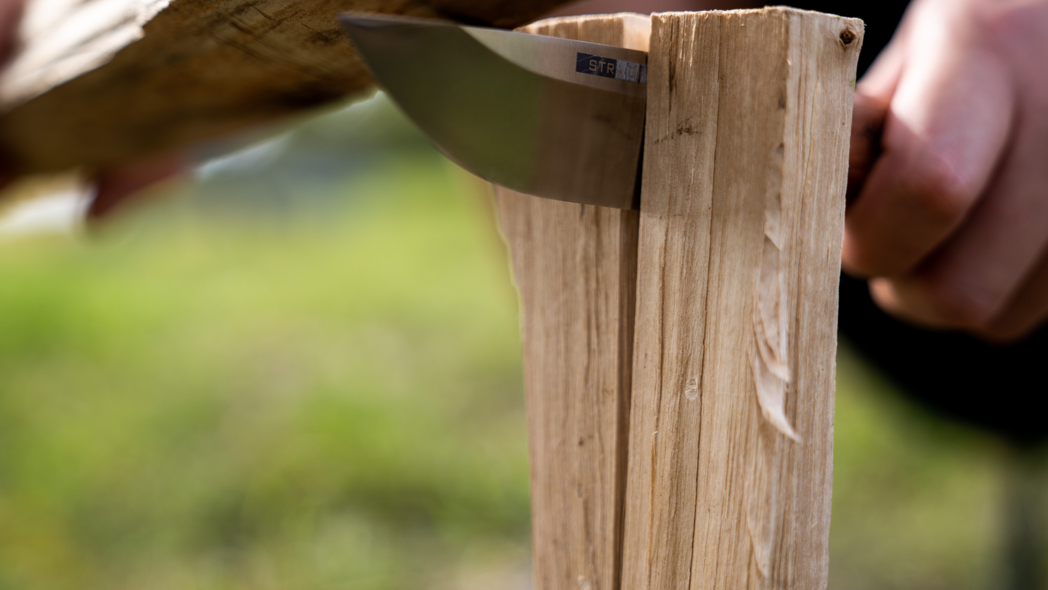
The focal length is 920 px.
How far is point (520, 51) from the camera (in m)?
0.198
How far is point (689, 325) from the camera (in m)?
0.209
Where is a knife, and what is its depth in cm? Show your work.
Position in the image: (538, 106)
Edges: (369, 68), (868, 174)
Span in the image = sqrt((868 - 369)**2 + (174 - 68)**2) = 510 px
Actual span ~ 11.5 cm
Depth = focal length * actual span / span in the image = 920 * 11.5 / 510 = 20.7 cm
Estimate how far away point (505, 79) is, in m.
0.200
